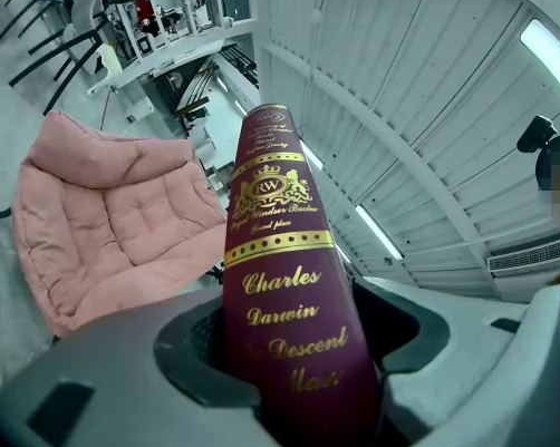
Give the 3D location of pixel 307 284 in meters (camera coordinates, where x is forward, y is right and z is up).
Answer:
(0.077, 0.012, -0.029)

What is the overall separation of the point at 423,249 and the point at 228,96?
278.76 inches

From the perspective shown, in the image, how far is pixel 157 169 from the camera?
0.687 meters

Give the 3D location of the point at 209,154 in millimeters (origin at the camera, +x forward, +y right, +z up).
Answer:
(4791, -2227, 2056)

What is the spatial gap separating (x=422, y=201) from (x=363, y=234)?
82.32 inches

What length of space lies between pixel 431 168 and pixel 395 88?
1024 millimetres

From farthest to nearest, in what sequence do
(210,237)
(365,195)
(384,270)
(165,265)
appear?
(384,270) → (365,195) → (210,237) → (165,265)

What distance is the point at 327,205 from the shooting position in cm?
464.3

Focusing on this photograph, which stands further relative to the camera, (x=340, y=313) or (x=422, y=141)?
(x=422, y=141)

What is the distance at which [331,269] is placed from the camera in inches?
3.22

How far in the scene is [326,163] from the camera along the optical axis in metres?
3.441

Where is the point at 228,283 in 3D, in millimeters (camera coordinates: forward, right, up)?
(91, -28, -33)

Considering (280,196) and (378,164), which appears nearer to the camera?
(280,196)

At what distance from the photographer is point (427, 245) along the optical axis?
212.9 centimetres

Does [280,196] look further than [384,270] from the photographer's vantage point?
No

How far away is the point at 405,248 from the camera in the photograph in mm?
2683

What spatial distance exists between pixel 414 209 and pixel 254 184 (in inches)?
108.22

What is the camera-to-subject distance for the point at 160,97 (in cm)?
323.5

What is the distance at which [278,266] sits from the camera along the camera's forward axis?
0.268 ft

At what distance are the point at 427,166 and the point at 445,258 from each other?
1.570 metres

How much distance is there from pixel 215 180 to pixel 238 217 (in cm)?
510.0

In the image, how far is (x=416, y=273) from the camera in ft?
9.136

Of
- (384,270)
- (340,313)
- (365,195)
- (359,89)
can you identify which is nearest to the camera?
(340,313)
